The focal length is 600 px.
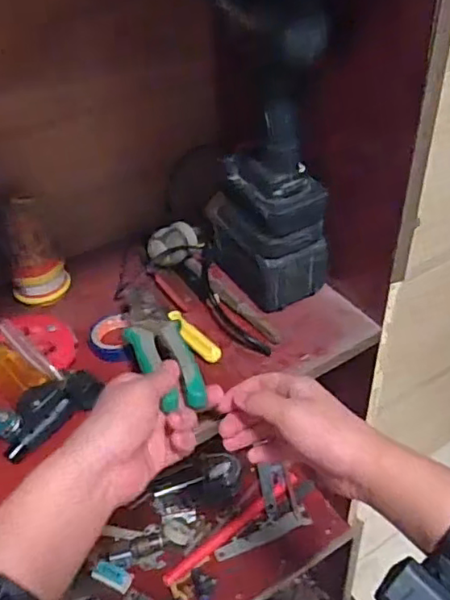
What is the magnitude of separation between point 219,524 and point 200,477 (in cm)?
7.9

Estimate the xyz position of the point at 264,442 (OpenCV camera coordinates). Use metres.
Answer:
(0.032, 0.115, 0.482)

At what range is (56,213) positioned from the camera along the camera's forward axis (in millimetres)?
679

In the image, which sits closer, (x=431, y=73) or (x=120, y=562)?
(x=431, y=73)

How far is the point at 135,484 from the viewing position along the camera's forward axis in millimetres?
396

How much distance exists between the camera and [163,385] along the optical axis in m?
0.442

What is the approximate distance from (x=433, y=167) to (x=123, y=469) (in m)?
1.239

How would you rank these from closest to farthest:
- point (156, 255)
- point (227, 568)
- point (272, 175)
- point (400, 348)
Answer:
point (272, 175) → point (156, 255) → point (227, 568) → point (400, 348)

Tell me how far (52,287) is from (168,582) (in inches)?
16.45

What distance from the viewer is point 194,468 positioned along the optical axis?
2.939ft

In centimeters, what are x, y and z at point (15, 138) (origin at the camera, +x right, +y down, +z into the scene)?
(-22.0, -17.0, 63.3)

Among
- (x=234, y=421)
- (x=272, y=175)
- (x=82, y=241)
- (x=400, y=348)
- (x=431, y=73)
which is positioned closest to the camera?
(x=431, y=73)

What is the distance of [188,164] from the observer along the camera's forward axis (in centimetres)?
70.1

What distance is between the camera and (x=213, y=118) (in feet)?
2.241

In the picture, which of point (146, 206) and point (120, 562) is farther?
point (120, 562)

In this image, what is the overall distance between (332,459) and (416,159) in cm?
24.0

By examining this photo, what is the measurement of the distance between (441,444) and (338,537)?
1.133 metres

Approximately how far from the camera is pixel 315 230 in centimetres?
57.5

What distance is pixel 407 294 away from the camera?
161.8 centimetres

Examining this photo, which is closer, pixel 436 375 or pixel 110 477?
pixel 110 477

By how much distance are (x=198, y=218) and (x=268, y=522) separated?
0.432m

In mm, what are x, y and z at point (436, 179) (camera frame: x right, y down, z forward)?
(505, -288, 1425)

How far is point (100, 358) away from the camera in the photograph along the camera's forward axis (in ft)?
1.872
